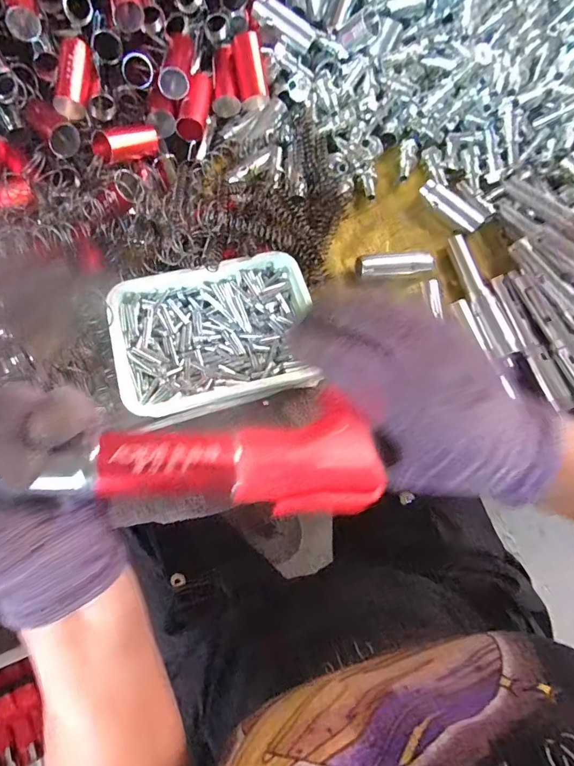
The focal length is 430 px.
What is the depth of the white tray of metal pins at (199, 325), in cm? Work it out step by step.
Endpoints: (110, 343), (310, 302)
Actual size ≈ 18.1 cm
Apparent size = √((310 - 110)² + (343 - 302)²) = 204 px
Depth = focal length · actual size / apparent size = 430 · 18.1 / 204 = 38.2 cm
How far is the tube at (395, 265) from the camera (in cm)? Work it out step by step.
Endpoints: (355, 268), (435, 263)
Actual size ≈ 8.0 cm
Apparent size = √((435 - 355)² + (268 - 263)²) = 80 px
Depth = focal length · actual size / apparent size = 430 · 8.0 / 80 = 43.0 cm
